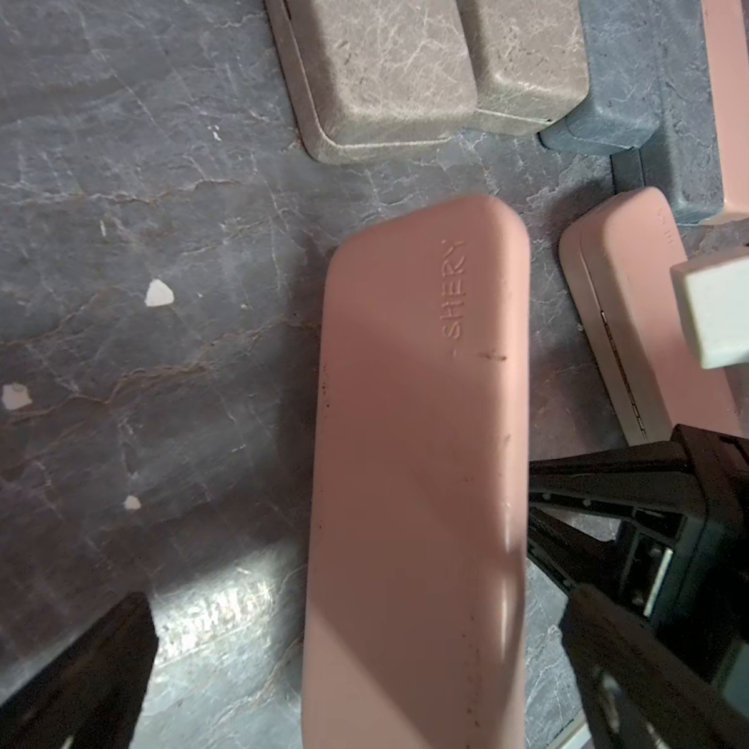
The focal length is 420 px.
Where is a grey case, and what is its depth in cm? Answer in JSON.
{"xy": [376, 58], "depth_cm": 14.4}
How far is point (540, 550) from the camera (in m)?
0.177
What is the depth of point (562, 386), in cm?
23.1
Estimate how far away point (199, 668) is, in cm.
13.9
